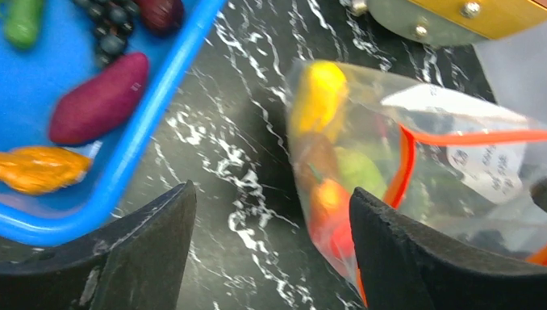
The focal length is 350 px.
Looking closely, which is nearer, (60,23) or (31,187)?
(31,187)

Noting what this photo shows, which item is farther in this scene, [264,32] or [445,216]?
[264,32]

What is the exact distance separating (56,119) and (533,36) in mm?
704

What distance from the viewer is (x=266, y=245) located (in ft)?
1.398

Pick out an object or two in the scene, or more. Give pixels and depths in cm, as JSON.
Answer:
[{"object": "bag", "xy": [440, 161], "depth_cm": 20.9}]

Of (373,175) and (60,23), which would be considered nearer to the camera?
(373,175)

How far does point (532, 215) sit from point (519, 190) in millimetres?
19

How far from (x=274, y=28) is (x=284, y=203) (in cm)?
22.8

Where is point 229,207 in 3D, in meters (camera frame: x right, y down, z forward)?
(-0.051, 0.062, 0.411)

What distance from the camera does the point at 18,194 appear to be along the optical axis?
27.6cm

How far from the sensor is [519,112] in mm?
640

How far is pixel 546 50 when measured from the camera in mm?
567

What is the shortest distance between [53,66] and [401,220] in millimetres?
368

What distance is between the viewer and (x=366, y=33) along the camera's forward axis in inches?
20.39

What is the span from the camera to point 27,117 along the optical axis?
1.085 ft

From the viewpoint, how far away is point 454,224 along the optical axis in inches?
8.65

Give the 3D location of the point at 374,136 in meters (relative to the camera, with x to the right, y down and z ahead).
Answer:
(0.067, -0.012, 0.231)

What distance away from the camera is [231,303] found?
0.403m
